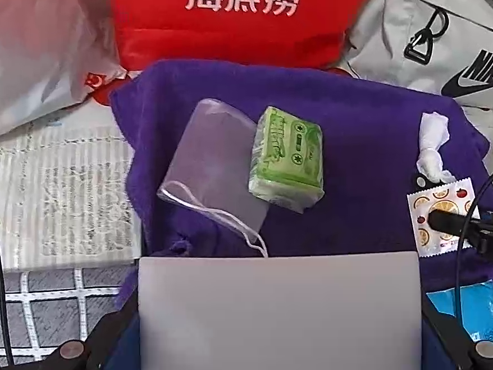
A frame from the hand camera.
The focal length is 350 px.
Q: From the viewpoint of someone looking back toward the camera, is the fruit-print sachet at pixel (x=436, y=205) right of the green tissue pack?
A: No
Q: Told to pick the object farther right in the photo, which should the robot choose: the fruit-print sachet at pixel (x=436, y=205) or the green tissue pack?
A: The fruit-print sachet
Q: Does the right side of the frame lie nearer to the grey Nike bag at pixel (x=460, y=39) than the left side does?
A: Yes
